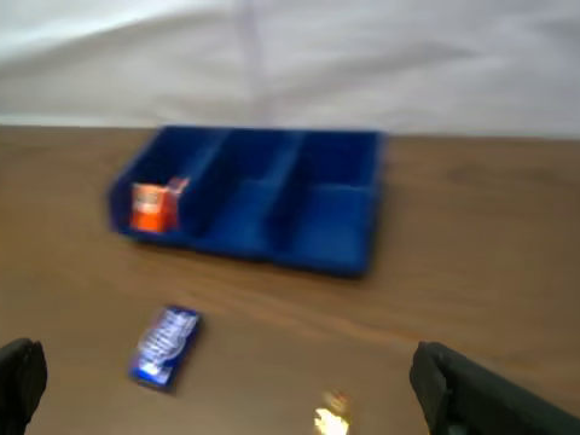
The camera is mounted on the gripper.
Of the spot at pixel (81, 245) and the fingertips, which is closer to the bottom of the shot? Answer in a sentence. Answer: The fingertips are nearer the bottom of the shot than the spot at pixel (81, 245).
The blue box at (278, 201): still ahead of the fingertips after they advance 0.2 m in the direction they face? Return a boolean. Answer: True
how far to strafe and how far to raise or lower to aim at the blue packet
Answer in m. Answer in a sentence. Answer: Centering the claw on the blue packet means moving it 0.064 m left and 0.196 m down.
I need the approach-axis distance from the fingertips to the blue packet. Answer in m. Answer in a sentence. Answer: For the fingertips to be even with the blue packet, the arm must advance 0.190 m.
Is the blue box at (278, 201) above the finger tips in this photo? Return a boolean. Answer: True.
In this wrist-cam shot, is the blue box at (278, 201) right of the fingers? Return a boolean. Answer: True
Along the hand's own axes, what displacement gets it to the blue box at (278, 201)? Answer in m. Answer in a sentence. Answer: In the end effector's frame, the offset from the fingertips to the blue box at (278, 201) is 0.043 m right, 0.108 m down and 0.311 m forward.
